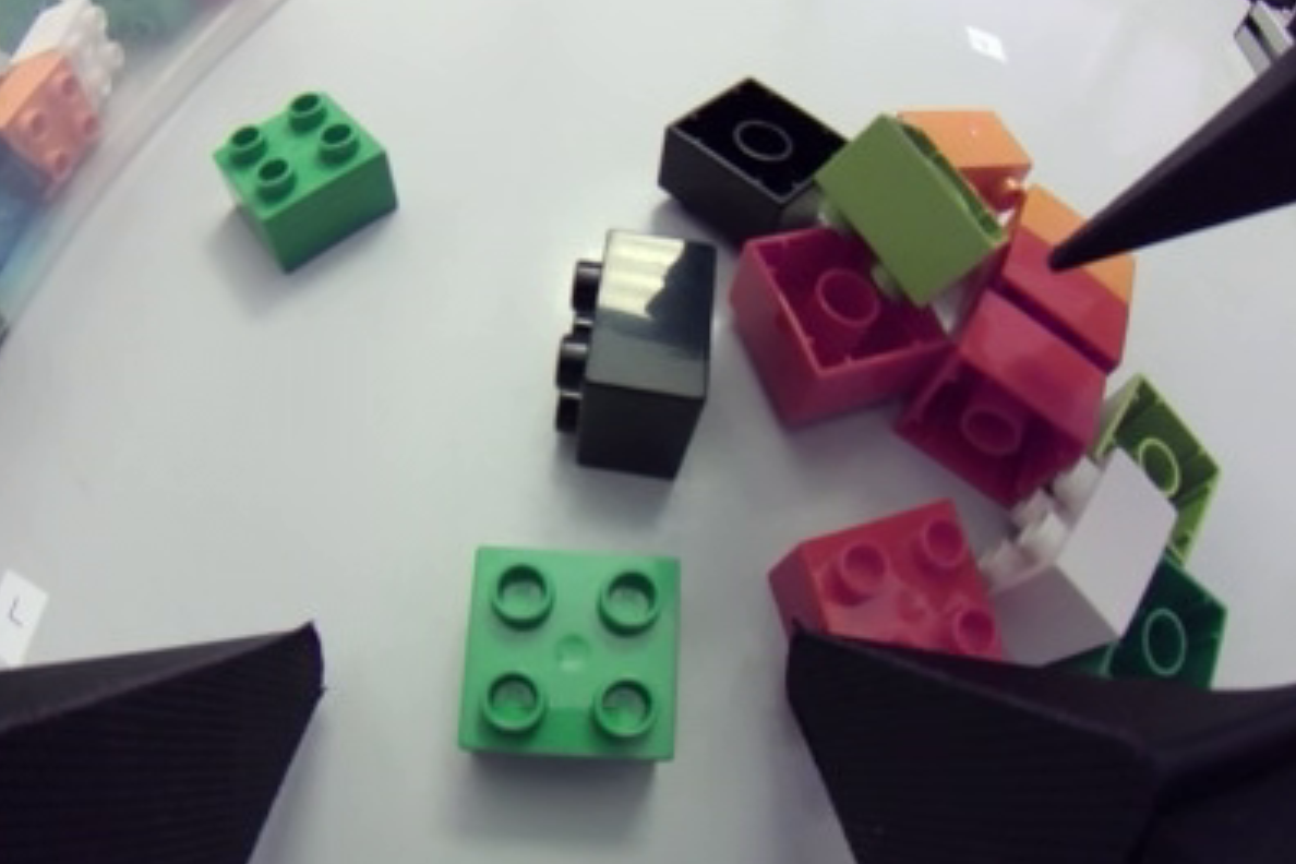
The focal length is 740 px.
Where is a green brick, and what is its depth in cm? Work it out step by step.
Position in the image: (571, 623)
Opposite edges: (467, 648), (676, 661)
Apparent span = √((676 − 467)² + (661 − 648)²) = 209 px
Actual span ≈ 3.1 cm
Distance from the camera = focal length × actual span / apparent span = 740 × 3.1 / 209 = 11.0 cm
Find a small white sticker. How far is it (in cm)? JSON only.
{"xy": [18, 597], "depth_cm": 12.6}
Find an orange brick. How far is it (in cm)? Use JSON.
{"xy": [40, 106], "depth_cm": 13.3}
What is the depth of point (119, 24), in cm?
14.5
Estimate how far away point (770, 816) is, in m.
0.112
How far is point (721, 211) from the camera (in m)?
0.153
